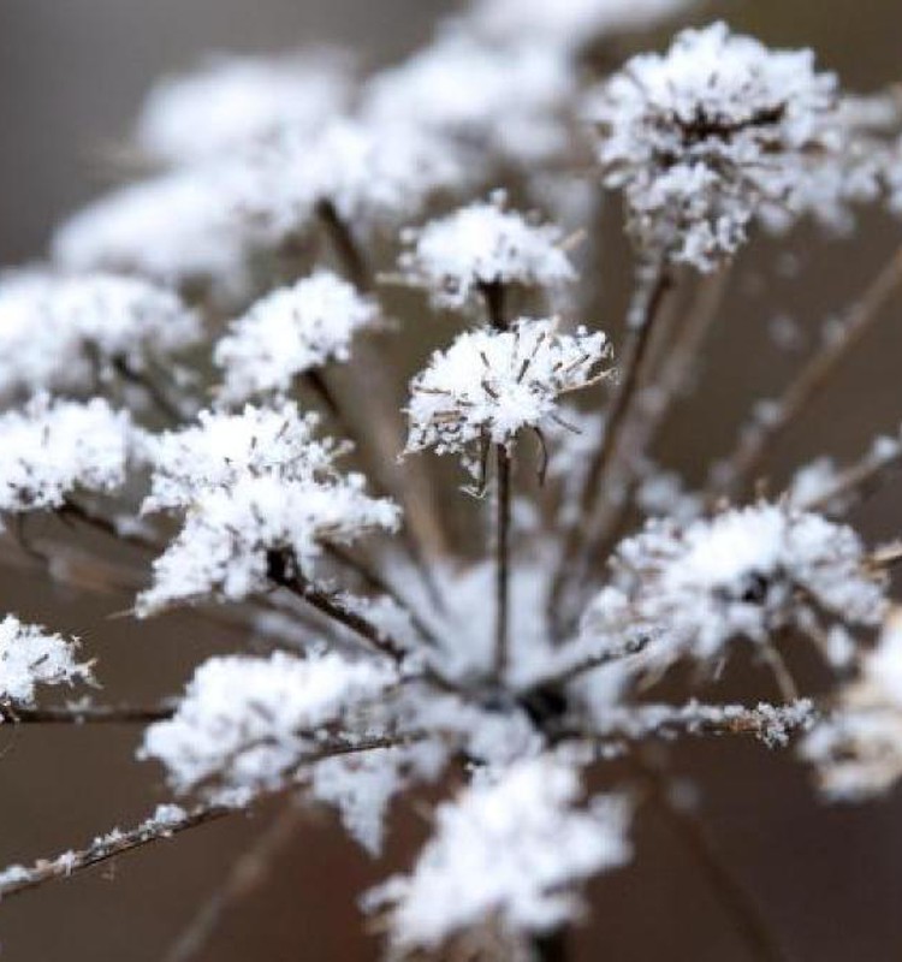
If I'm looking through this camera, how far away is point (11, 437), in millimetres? About 119 mm.
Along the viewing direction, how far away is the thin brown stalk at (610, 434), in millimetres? The camera is 132 mm from the thin brown stalk at (610, 434).
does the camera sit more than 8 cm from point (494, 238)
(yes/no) Yes
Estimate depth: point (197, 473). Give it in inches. Estimated at 4.2 in.
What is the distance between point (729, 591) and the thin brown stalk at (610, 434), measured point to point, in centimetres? I get 3.2 cm.
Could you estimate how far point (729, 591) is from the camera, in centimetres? 10.1 cm or so.
